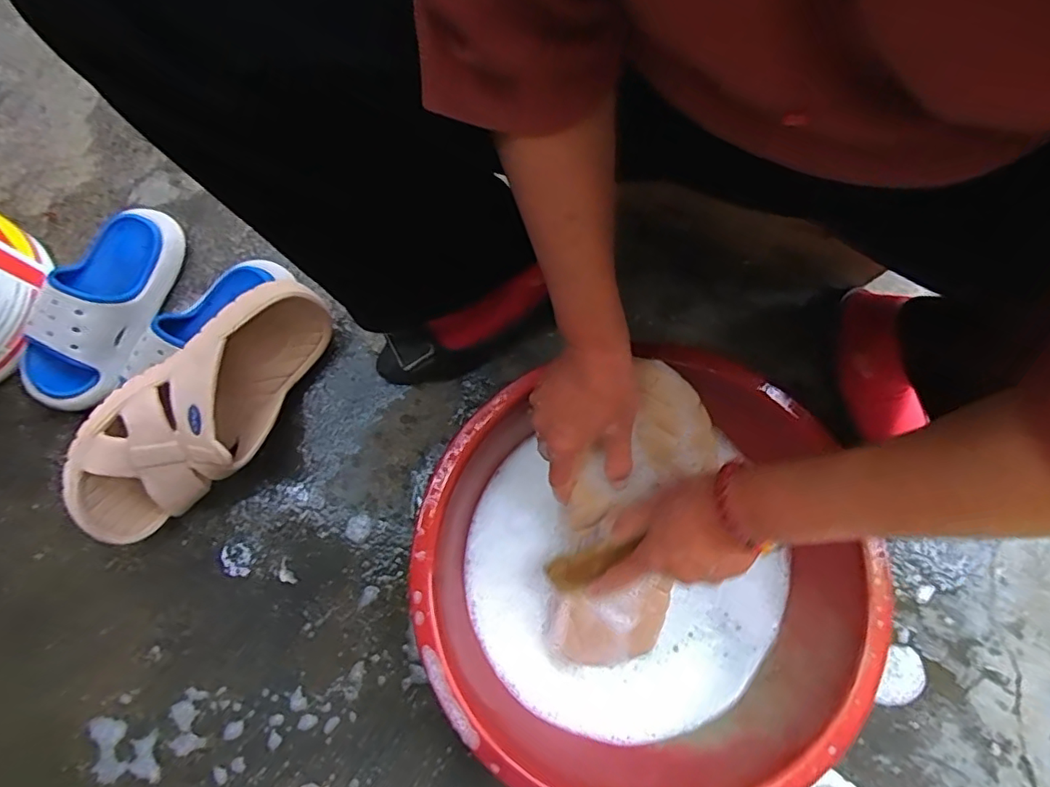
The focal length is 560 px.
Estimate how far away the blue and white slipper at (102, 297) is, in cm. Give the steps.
Edges: (155, 209), (42, 404)
Actual size across the view ~ 23.0 cm
Size in the image = sqrt((155 - 42)**2 + (404 - 209)**2) = 225 px
Depth = focal length * actual size / size in the image = 560 * 23.0 / 225 = 57.2 cm
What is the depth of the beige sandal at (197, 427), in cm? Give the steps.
Edges: (68, 515), (328, 311)
Actual size across the view ~ 31.1 cm
Size in the image = sqrt((328 - 68)**2 + (515 - 311)**2) = 330 px
Depth = focal length * actual size / size in the image = 560 * 31.1 / 330 = 52.8 cm
